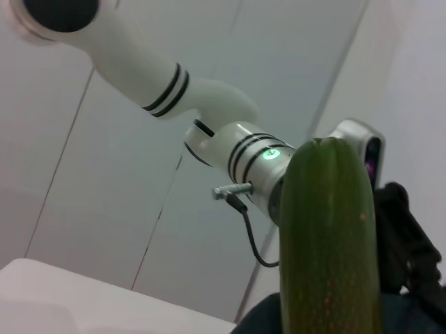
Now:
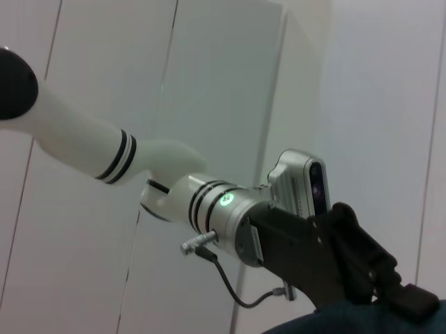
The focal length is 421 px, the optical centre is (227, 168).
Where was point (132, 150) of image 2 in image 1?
[184, 86]
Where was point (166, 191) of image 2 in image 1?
[211, 135]
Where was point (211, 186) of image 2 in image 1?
[257, 138]
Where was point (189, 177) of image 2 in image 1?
[237, 124]
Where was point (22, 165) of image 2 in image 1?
[79, 88]
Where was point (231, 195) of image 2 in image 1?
[277, 151]
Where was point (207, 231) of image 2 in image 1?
[243, 182]
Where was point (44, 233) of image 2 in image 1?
[89, 158]
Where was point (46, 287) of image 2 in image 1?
[84, 209]
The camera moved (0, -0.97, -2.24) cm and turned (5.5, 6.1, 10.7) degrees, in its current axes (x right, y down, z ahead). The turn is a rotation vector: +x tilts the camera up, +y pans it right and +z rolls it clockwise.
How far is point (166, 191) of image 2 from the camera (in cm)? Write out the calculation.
Match in image 1: (211, 135)
Lens distortion: small
With the camera's turn undone = (211, 135) rotated by (-5.5, -6.1, -10.7) degrees = (164, 183)
Disparity in y = 183 − 191 = -8 px, too small to triangulate
Depth ≈ 49.2 cm
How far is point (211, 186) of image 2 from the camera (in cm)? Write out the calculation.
Match in image 1: (257, 138)
Lens distortion: small
With the camera's turn undone = (257, 138) rotated by (-5.5, -6.1, -10.7) degrees = (210, 177)
Disparity in y = 177 − 186 = -9 px, too small to triangulate
Depth ≈ 43.5 cm
